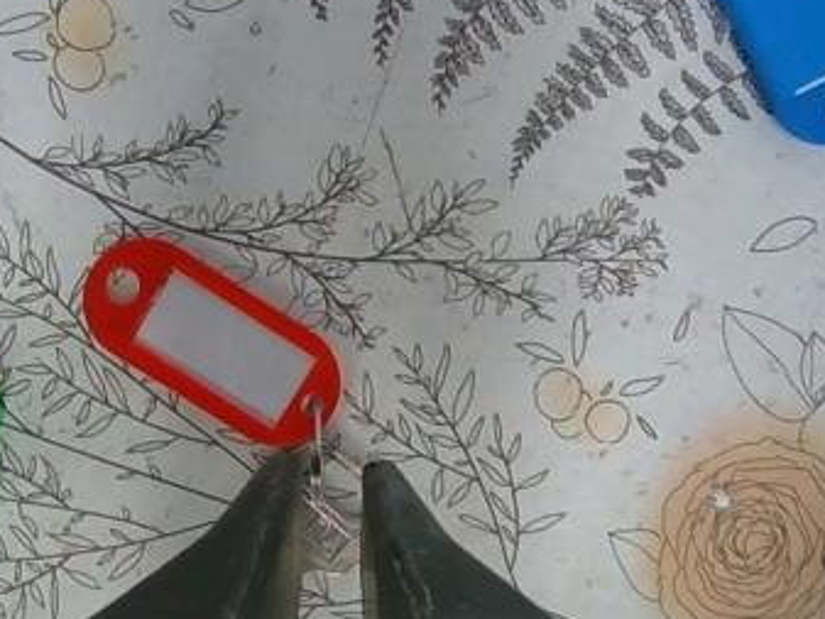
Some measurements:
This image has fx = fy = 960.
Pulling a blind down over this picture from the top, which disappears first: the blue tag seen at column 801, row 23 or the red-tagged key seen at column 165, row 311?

the blue tag

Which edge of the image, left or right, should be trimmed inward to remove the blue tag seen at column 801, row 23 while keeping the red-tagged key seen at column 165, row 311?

right

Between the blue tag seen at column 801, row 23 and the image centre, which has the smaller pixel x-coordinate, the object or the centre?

the centre

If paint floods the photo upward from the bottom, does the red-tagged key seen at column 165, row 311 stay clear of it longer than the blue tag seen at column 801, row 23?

no

